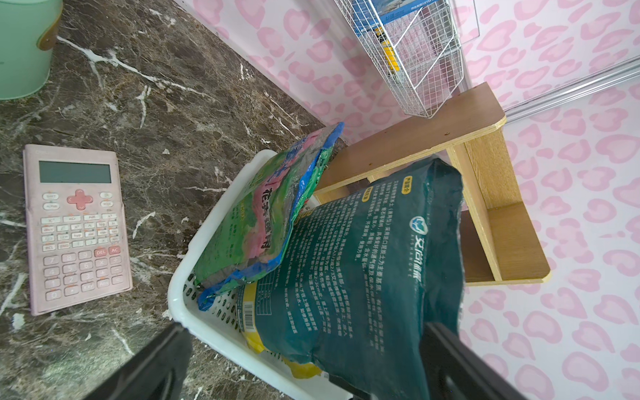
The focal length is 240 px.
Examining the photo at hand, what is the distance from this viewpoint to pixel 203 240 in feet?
0.887

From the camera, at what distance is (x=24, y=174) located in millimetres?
235

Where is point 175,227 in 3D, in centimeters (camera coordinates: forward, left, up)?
(34.4, 21.0, -3.7)

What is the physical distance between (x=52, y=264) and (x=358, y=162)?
0.550 m

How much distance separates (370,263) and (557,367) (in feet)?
2.564

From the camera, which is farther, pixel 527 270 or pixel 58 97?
pixel 527 270

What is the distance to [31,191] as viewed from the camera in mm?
228

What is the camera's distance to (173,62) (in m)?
0.404

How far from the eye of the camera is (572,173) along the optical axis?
71.8cm

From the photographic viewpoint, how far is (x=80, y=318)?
0.246m

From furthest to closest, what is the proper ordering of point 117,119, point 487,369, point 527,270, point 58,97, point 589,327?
point 589,327, point 527,270, point 117,119, point 58,97, point 487,369

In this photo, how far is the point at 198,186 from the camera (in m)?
0.387

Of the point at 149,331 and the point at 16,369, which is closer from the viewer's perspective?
the point at 16,369

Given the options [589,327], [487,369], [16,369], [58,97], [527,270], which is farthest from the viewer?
[589,327]

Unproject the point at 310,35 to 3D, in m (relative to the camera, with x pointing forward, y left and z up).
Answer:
(0.551, 0.023, 0.350)

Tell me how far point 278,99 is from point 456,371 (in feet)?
2.039

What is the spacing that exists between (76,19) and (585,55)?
1.062 meters

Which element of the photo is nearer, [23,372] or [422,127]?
[23,372]

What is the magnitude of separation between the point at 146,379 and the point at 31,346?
282 mm

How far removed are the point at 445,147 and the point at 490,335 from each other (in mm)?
605

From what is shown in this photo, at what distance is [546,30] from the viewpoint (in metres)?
0.587

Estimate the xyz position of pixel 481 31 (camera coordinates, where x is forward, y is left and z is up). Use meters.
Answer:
(0.573, -0.364, 0.357)

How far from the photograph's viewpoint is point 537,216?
74.2 centimetres
